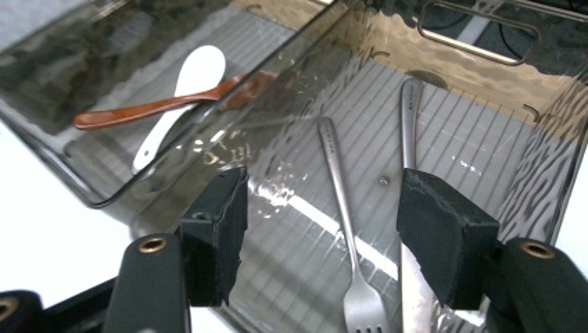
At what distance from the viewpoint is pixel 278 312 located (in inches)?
7.16

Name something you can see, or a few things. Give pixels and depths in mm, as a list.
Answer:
- white spoon (203, 70): 271 mm
- brown spoon (156, 106): 251 mm
- fork (346, 218): 205 mm

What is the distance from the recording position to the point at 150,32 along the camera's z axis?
0.291 meters

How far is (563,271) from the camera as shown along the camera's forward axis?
0.058m

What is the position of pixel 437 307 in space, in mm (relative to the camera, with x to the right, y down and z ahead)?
(83, 81, 173)

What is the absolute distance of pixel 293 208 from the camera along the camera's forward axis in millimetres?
216

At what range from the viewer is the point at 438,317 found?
0.171 meters

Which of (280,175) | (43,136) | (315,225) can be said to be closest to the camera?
(315,225)

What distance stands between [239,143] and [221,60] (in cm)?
11.4

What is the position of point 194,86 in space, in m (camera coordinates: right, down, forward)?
(-0.088, -0.071, 0.267)

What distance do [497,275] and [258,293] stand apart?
0.494 feet

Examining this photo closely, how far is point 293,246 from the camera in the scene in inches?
7.95

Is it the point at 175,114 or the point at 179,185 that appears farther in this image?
the point at 175,114

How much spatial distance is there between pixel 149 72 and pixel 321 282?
10.18 inches

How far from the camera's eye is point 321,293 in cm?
18.5

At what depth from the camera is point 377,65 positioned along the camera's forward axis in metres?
0.283

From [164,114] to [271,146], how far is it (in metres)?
0.100

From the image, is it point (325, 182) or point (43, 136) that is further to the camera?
point (43, 136)
